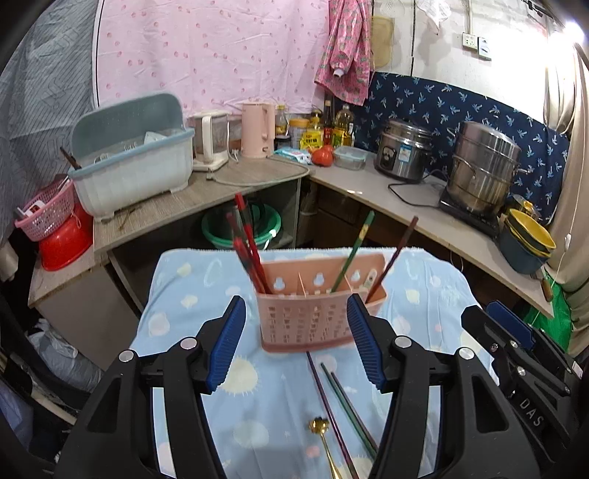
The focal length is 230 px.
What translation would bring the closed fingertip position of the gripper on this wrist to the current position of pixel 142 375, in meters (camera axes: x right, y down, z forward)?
(-0.057, 0.017, -0.071)

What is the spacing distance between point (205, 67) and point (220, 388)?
3.313 ft

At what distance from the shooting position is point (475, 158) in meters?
0.556

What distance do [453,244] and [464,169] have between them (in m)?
0.289

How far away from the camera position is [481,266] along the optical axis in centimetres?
50.3

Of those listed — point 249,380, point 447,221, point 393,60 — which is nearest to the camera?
point 249,380

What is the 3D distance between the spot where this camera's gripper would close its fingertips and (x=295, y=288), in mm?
206

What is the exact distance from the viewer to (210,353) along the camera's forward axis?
0.074 meters

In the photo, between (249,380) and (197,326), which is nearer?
(249,380)

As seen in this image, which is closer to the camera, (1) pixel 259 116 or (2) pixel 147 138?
(2) pixel 147 138

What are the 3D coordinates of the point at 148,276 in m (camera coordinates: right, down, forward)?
(-0.602, 0.151, 0.782)

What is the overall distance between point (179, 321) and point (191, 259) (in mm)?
156

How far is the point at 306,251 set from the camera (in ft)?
1.796

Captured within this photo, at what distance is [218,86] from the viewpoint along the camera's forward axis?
747mm

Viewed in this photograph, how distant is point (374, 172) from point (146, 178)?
0.922 metres

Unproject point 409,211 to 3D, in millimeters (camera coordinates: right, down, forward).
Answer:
(392, -96, 702)

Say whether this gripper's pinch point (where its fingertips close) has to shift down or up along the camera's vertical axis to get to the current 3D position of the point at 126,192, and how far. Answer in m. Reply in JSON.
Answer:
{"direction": "up", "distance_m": 0.165}

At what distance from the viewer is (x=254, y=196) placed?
2.988 feet

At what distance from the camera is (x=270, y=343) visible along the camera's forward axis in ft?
1.066

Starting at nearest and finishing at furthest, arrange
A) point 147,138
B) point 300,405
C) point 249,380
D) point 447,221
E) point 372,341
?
point 372,341, point 300,405, point 249,380, point 147,138, point 447,221

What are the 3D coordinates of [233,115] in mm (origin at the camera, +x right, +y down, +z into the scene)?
(-275, -557, 883)

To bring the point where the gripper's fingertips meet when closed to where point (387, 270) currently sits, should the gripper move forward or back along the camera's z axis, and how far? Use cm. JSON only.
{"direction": "forward", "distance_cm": 18.8}

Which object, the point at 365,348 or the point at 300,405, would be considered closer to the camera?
the point at 365,348

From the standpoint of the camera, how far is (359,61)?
91.1cm

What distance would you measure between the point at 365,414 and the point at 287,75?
1.340 meters

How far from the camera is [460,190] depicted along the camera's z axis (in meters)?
0.660

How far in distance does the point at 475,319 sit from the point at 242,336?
0.337 metres
